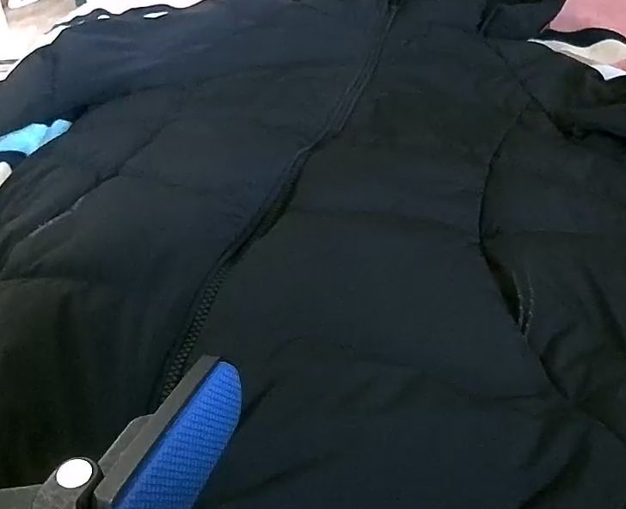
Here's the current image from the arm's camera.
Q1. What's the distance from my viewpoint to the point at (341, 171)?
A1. 35.9 cm

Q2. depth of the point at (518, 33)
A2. 54.2 cm

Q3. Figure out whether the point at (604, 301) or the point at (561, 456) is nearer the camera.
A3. the point at (561, 456)

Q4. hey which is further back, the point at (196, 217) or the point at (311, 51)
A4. the point at (311, 51)

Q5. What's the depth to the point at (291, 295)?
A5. 26.8 cm

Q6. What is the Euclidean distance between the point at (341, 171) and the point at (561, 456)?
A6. 23.6 cm

